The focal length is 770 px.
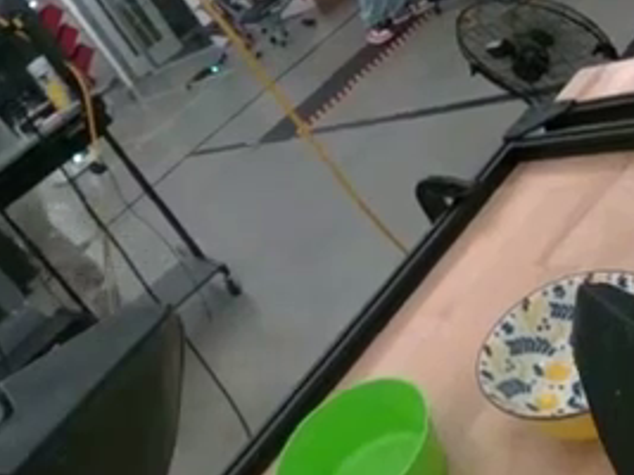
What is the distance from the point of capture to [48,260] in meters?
3.201

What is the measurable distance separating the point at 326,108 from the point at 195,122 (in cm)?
131.3

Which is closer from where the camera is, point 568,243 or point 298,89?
point 568,243

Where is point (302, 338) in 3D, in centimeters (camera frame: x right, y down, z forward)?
(-5.0, 33.3, 260.8)

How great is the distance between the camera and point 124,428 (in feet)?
0.271

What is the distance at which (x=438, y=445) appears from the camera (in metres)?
0.512

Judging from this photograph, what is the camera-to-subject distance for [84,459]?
0.073 metres

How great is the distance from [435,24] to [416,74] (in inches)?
29.91

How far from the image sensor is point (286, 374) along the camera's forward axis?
8.159 feet

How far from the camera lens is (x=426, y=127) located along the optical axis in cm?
351.4

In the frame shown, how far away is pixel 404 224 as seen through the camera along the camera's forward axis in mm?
2866

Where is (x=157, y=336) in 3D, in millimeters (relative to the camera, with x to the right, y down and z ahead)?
(-19, 12, 92)

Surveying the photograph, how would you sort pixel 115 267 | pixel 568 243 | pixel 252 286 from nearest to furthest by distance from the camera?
1. pixel 568 243
2. pixel 252 286
3. pixel 115 267

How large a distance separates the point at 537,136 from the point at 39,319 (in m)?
2.388

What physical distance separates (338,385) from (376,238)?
2222 millimetres

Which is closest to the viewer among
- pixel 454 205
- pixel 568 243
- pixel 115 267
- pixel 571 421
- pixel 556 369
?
pixel 571 421

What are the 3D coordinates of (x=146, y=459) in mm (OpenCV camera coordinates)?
(-20, 25, 90)

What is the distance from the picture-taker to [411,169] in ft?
10.570

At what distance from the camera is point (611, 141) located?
724 millimetres

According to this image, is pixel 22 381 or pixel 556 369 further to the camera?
pixel 556 369

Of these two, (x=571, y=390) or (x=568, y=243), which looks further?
(x=568, y=243)

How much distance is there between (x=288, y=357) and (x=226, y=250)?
1.200 meters

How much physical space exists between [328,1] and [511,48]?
3.571 metres
